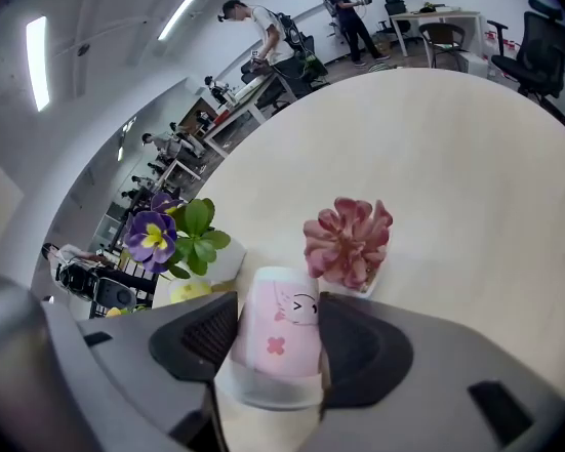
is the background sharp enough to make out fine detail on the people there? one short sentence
No, the people in the background are too small and soft to show fine detail.
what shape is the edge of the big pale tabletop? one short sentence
The tabletop has a curved, rounded edge.
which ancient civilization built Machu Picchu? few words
The Inca
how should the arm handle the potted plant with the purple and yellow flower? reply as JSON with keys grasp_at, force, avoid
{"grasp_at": "the white pot", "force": "gentle", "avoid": "the petals and leaves"}
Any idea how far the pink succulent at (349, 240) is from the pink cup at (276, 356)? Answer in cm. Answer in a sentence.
The real-world distance between the pink succulent at (349, 240) and the pink cup at (276, 356) is approximately 7.5cm.
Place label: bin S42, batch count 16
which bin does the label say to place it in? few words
Bin S42
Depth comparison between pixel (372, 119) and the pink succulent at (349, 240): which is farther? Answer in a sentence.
Of the two, pixel (372, 119) and the pink succulent at (349, 240), the farther is pixel (372, 119).
